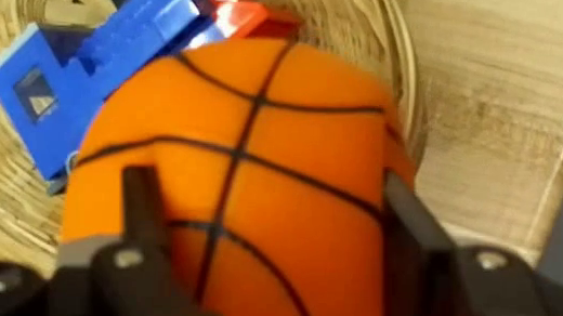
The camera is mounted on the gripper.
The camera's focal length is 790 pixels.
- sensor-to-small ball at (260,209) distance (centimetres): 14.7
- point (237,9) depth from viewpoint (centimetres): 26.3
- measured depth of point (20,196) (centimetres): 31.5
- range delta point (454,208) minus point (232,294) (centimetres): 17.2
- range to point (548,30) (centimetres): 28.4
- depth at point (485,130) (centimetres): 30.0
